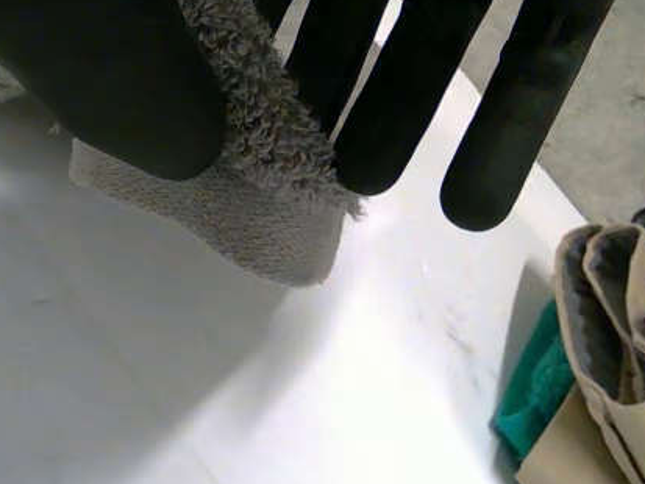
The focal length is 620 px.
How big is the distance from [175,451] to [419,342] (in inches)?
5.41

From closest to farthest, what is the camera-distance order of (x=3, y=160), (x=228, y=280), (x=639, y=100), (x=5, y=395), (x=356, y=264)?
(x=5, y=395)
(x=3, y=160)
(x=228, y=280)
(x=356, y=264)
(x=639, y=100)

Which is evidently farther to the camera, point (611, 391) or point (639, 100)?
point (639, 100)

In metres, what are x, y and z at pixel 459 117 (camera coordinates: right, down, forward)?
(0.115, -0.105, 0.519)

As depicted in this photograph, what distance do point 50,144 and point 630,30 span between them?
0.546 meters

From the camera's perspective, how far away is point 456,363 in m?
0.285

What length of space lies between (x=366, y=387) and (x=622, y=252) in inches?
6.90

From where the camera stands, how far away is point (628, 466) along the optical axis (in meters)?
0.219

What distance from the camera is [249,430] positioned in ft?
0.600

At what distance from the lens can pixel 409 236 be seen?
32.3cm

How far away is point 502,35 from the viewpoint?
605mm

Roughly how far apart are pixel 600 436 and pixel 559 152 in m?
0.439

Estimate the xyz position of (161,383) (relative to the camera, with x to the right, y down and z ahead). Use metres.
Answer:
(-0.045, 0.039, 0.170)

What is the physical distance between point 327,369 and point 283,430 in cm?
3.5

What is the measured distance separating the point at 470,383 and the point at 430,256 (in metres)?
0.071

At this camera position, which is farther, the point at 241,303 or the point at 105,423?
the point at 241,303

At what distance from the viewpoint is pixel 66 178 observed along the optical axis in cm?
18.4

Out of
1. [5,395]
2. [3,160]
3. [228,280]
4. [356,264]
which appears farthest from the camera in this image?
[356,264]

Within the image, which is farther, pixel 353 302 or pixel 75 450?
pixel 353 302

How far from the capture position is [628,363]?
0.254 metres

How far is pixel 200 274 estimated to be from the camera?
0.668 ft

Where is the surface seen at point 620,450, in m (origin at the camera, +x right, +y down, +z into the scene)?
(0.101, 0.071, 0.218)

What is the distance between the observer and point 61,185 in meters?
0.181
